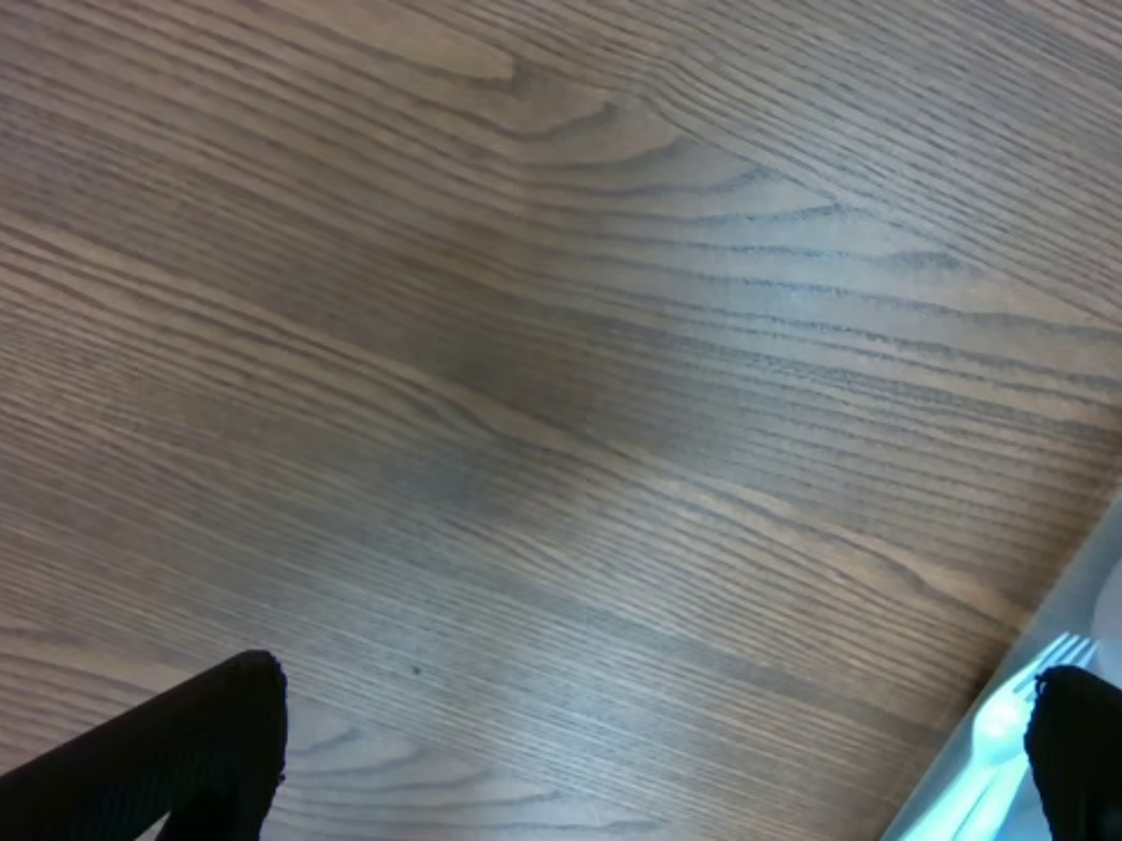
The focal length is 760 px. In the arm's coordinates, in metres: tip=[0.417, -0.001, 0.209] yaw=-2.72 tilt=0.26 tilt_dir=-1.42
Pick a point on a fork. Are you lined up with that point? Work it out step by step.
Fork: at (1001, 716)
Going straight down, the gripper lands at: (623, 398)
Gap right in the picture: about 0.169 m
Gap up in the picture: about -0.143 m
Picture right, in the arm's axes = (cos(yaw), sin(yaw)) = (cos(-2.72), sin(-2.72)) = (-0.912, -0.409)
Picture up, in the arm's axes = (-sin(yaw), cos(yaw)) = (0.409, -0.912)
Move = gap right * picture right + gap up * picture up = 0.169 * (-0.912, -0.409) + (-0.143) * (0.409, -0.912) = (-0.213, 0.061) m
Goal = tip + move = (0.417, -0.001) + (-0.213, 0.061) = (0.204, 0.060) m
Distance to move = sqrt((-0.213)^2 + 0.061^2) = 0.222 m
Lined up (within 0.02 m)? 0.222 >= 0.02, so no
